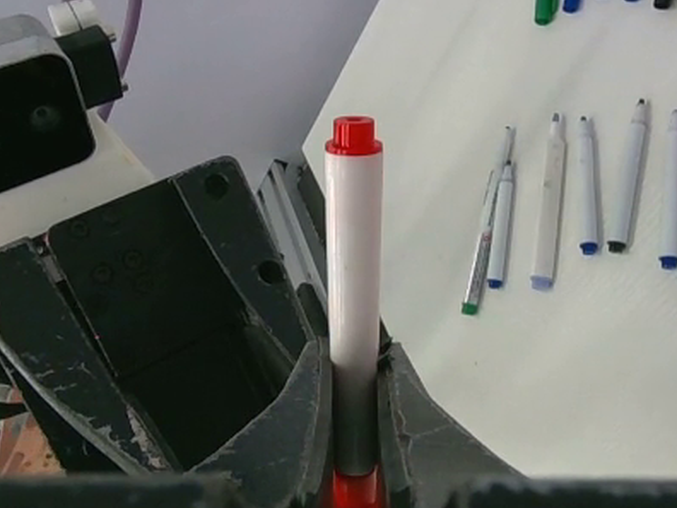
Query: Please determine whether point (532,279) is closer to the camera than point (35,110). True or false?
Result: False.
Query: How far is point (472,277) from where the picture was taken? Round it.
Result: Looks like 44 cm.
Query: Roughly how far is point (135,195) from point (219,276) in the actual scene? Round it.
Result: My estimate is 3 cm.
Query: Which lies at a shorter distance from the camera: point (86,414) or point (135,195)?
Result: Point (86,414) is closer.
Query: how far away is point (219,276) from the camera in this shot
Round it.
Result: About 20 cm.
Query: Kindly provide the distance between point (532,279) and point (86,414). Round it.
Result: It's about 29 cm.
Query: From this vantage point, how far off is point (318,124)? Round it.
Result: Maybe 72 cm.
